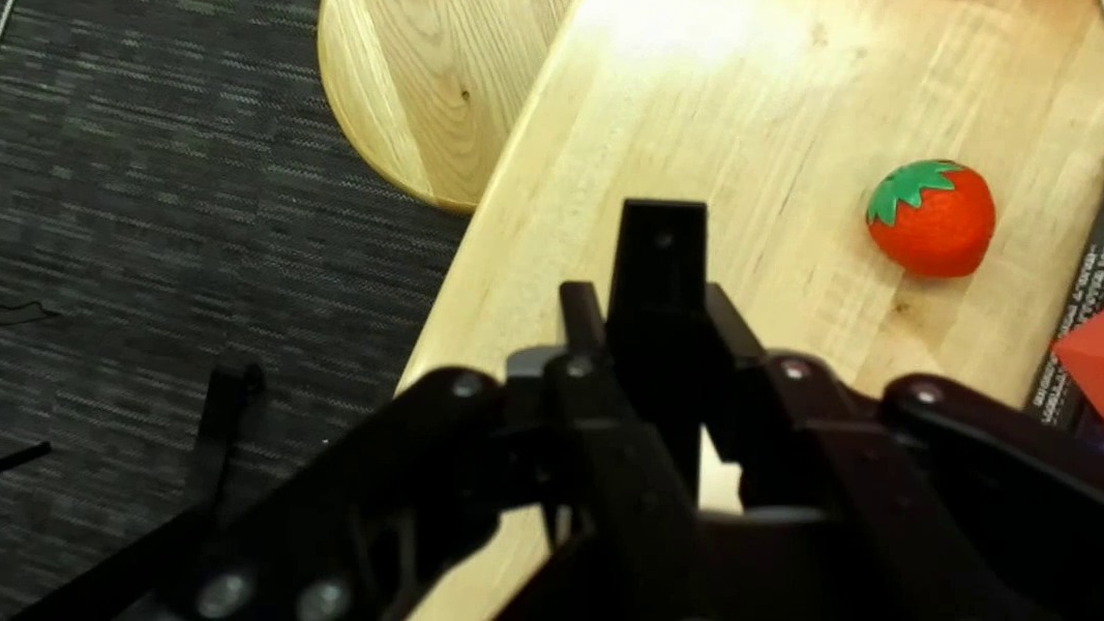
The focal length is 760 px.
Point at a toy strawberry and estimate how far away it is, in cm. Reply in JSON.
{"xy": [937, 224], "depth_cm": 29.7}
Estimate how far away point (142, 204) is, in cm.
147.6
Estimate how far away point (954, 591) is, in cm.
7.1
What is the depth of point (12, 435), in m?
1.499
